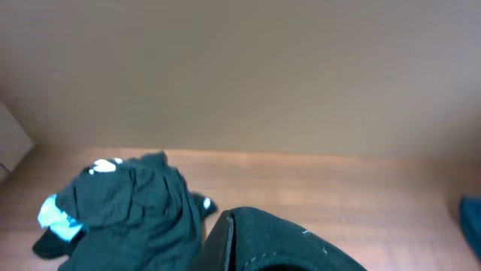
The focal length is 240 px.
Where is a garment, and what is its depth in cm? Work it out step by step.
Location: (131, 202)
Endpoints: (68, 213), (199, 210)
Size in the image = √((199 - 68)² + (213 - 210)²) = 131 px
Real size ≈ 28.4 cm
Distance = focal length × real size / size in the image = 240 × 28.4 / 131 = 52.0 cm
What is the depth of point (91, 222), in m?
0.514
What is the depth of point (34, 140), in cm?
74.8
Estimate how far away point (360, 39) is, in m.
0.516
